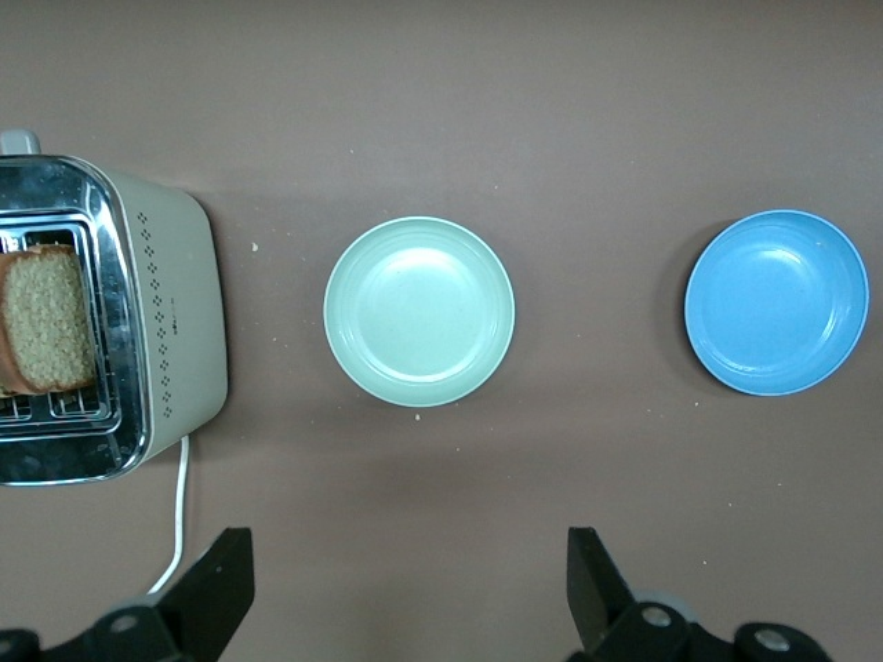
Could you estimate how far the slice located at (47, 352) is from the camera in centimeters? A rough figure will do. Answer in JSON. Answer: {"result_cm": 38}
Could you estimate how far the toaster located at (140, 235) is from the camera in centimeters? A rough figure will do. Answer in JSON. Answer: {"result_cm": 41}
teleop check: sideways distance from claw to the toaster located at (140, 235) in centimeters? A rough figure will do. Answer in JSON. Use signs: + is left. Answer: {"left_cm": 23}
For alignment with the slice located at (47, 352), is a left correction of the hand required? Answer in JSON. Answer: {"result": true}
